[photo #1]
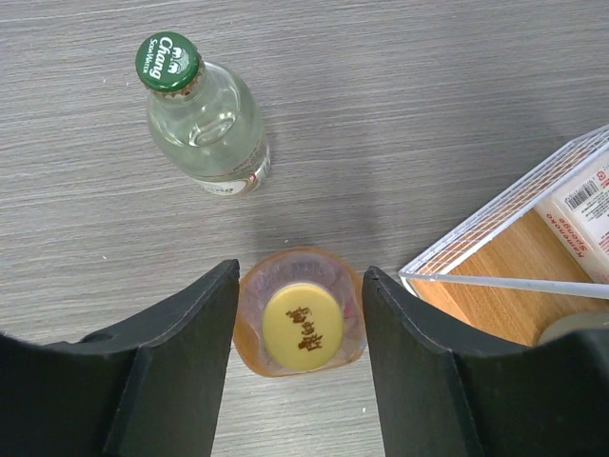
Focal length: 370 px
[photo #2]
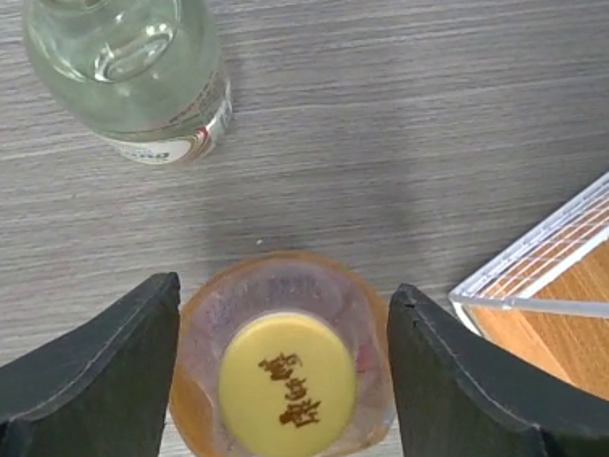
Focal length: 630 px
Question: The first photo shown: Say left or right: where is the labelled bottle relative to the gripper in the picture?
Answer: left

